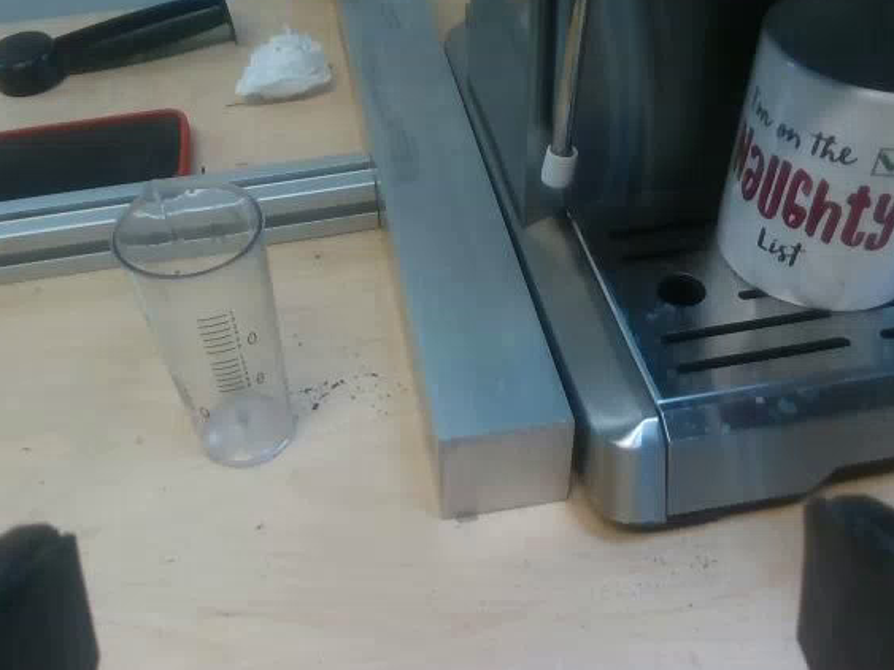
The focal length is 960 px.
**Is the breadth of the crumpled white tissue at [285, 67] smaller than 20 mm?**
No.

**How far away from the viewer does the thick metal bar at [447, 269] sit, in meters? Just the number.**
0.407

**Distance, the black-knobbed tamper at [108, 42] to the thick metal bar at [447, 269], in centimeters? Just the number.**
32.7

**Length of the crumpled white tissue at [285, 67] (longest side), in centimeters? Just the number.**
5.7

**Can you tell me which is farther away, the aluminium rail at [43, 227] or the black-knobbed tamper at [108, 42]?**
black-knobbed tamper

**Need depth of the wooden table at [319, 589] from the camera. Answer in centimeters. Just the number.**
35.7

